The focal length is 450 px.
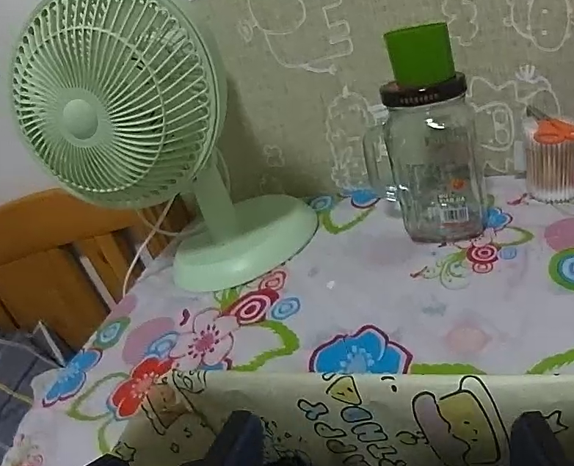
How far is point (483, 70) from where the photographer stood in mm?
428

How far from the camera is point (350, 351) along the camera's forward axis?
30.8cm

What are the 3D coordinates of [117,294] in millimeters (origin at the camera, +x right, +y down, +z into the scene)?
(-313, 101, 785)

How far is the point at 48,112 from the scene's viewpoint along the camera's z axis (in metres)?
0.351

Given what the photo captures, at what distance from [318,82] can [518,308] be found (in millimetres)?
342

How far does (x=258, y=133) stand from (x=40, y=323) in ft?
2.360

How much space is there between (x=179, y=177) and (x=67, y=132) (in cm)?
11.1

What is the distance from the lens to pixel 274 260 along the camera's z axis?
1.483 ft

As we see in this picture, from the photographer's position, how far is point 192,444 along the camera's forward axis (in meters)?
0.190

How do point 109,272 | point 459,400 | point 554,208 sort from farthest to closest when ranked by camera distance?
1. point 109,272
2. point 554,208
3. point 459,400

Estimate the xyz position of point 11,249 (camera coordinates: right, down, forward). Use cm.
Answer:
(-59.9, 1.0, 84.4)

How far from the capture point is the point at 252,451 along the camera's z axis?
10.2cm

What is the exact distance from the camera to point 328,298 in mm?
374

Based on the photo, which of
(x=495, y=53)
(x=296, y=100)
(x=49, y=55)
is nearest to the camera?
(x=49, y=55)

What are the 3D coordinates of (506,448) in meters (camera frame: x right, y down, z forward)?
(0.075, 0.075, 0.132)

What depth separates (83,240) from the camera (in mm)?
744

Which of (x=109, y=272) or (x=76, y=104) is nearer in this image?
(x=76, y=104)

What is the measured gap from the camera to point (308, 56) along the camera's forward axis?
0.492 m

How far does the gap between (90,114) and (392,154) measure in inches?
9.91

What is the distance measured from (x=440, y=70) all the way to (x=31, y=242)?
799 mm

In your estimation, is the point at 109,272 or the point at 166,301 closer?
the point at 166,301

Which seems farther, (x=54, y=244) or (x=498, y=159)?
(x=54, y=244)

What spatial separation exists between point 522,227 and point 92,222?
24.86 inches
